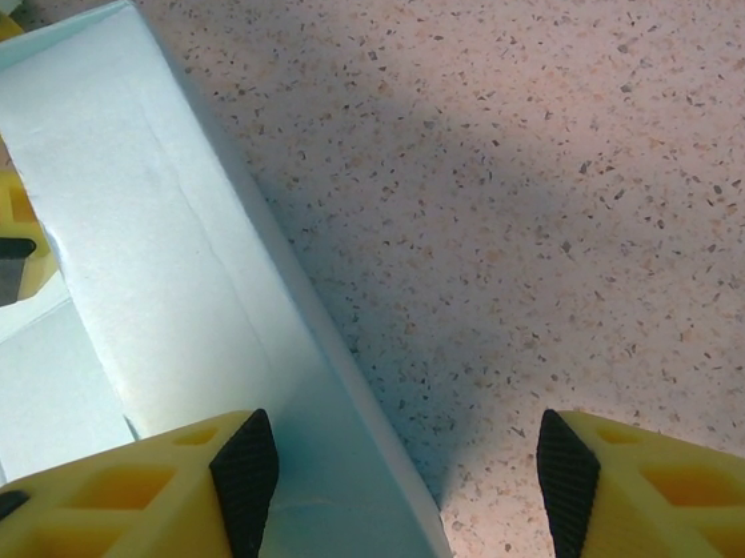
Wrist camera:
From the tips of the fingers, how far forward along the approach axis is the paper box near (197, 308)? Approx. 2 cm.
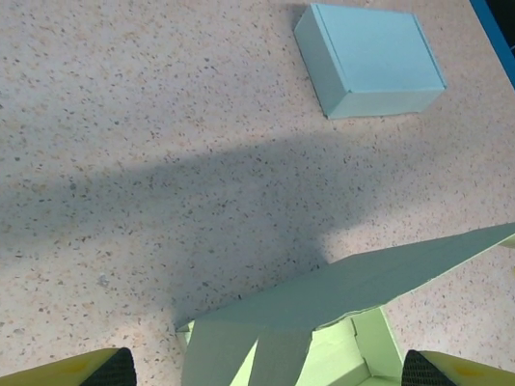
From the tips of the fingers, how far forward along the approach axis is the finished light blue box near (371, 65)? Approx. 35 cm.
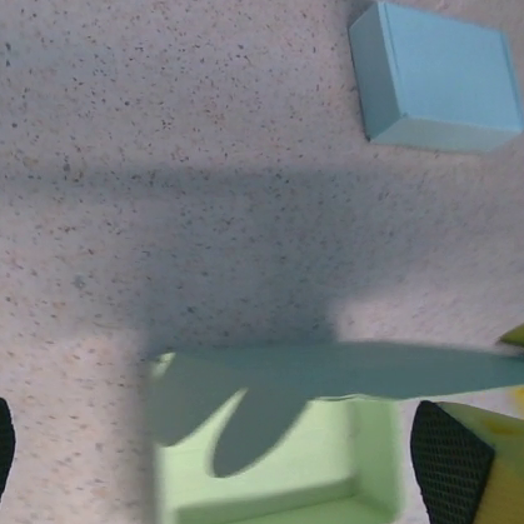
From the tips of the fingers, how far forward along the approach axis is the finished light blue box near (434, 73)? Approx. 36 cm.
